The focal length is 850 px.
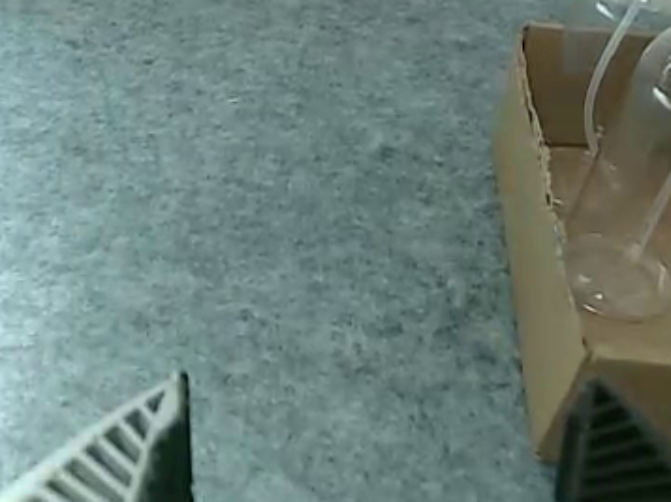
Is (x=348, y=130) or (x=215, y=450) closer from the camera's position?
(x=215, y=450)

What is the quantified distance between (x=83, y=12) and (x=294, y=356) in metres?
0.227

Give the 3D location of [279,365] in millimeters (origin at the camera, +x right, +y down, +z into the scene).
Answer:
(-18, 36, 267)

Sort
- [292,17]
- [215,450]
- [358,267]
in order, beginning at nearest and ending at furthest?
[215,450], [358,267], [292,17]

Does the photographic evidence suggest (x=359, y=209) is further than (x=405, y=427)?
Yes

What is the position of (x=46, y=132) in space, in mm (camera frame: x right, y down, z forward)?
(-117, -48, 338)

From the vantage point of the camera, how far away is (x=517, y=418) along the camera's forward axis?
10.32 inches

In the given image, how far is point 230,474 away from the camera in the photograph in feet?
0.784

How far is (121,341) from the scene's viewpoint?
26.8cm

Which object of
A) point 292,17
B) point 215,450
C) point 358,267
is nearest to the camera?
point 215,450

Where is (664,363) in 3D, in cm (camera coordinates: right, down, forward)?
(7.9, 2.7, 21.0)

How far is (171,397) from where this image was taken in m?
0.117

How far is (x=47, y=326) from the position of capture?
0.269 meters

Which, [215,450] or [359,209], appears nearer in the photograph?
[215,450]

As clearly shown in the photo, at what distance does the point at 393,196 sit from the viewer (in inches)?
12.95

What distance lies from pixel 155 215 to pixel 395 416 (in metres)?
0.118

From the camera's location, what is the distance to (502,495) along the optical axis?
0.243m

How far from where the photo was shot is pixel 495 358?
0.277 metres

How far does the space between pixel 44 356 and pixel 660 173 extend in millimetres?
197

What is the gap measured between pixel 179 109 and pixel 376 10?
0.127m

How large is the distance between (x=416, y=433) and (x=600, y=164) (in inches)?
4.25

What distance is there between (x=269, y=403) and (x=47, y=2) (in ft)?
0.833

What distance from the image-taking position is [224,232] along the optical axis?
0.306 m
